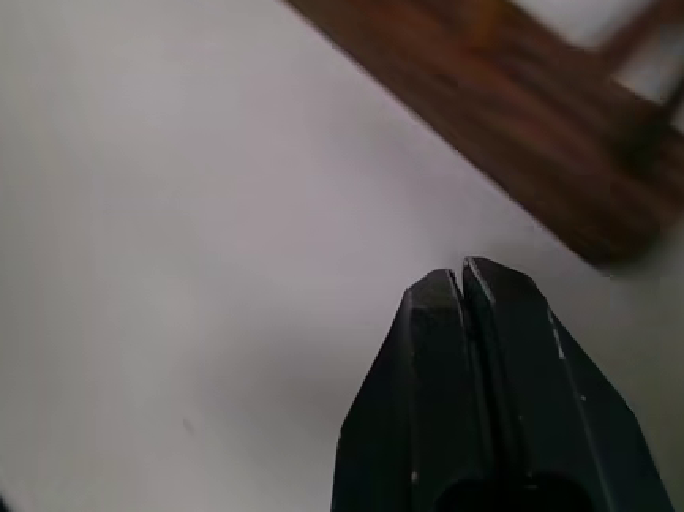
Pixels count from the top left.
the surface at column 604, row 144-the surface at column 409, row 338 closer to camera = the surface at column 409, row 338
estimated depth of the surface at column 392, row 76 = 136 millimeters
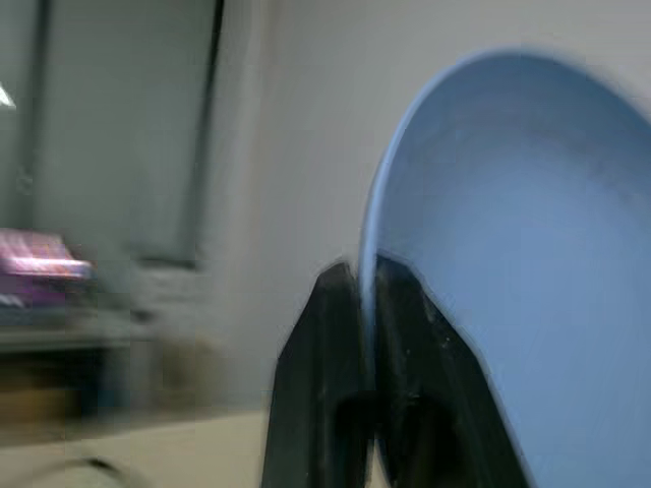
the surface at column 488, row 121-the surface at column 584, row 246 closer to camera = the surface at column 488, row 121
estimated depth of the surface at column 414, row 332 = 68 millimeters
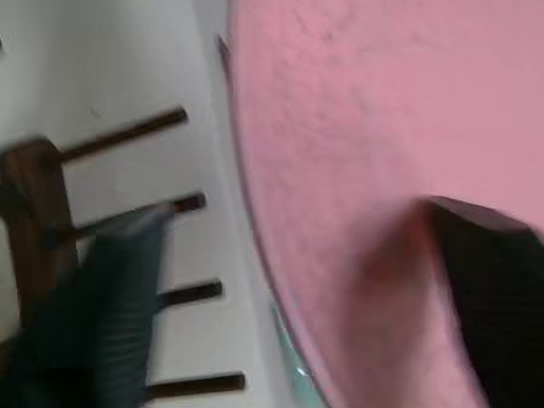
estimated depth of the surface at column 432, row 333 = 104 millimeters
